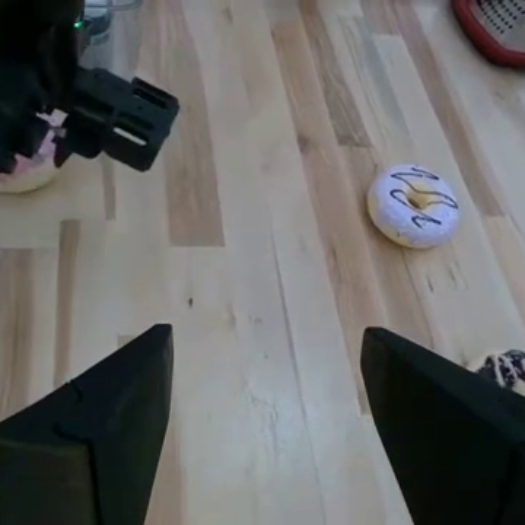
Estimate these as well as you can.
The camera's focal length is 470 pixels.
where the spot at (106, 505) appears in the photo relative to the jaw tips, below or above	below
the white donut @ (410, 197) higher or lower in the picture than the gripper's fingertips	higher
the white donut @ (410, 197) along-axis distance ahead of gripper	330 millimeters
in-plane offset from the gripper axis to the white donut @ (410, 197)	158 millimeters to the right, then 37 millimeters down
